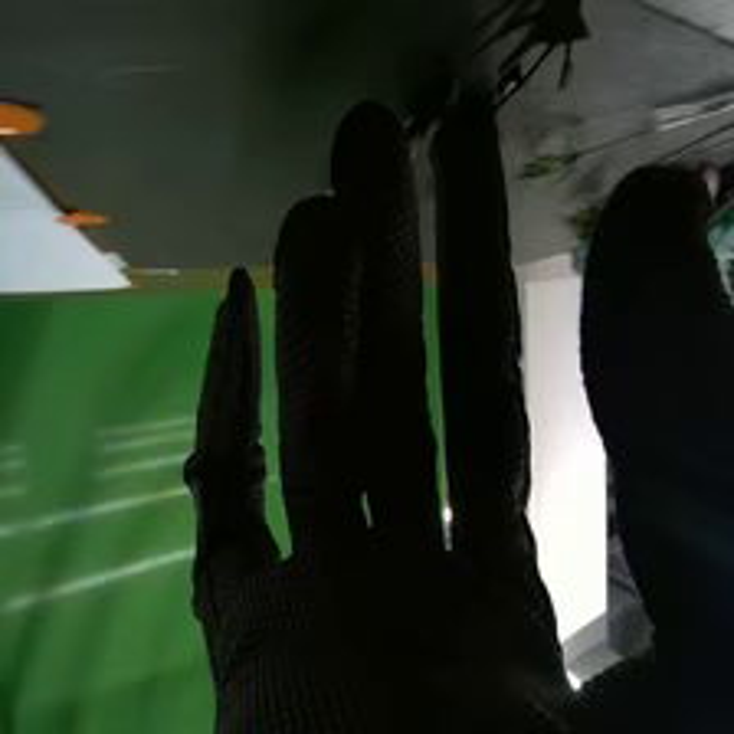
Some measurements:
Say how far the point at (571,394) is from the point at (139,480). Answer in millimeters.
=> Around 2627 mm, point to point.
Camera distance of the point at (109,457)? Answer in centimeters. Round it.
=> 117 cm from the camera.
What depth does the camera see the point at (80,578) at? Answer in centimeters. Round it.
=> 113 cm from the camera.
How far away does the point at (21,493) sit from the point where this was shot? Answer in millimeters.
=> It's about 1065 mm away.
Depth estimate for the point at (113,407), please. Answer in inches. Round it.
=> Estimated at 46 in.
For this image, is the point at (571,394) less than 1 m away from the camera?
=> No
